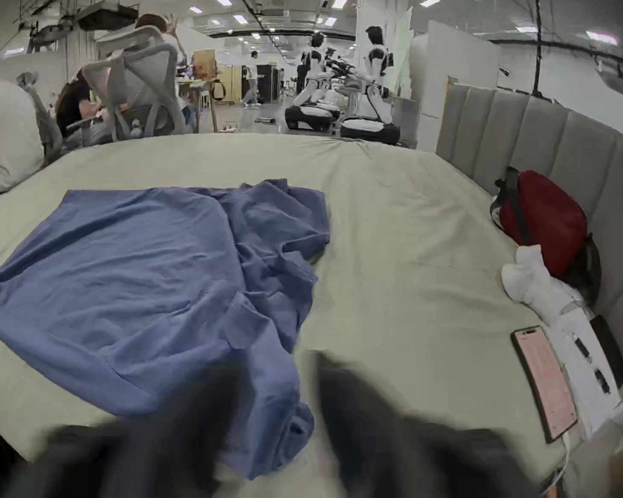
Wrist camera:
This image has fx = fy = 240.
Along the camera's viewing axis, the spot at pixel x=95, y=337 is 17.2 cm out.
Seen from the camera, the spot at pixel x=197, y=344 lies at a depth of 19.5 cm.
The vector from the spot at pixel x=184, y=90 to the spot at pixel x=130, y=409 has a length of 165.5 cm.
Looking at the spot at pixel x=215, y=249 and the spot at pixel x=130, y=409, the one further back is the spot at pixel x=215, y=249.
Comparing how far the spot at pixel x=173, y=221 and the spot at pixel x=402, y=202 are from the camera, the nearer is the spot at pixel x=173, y=221.
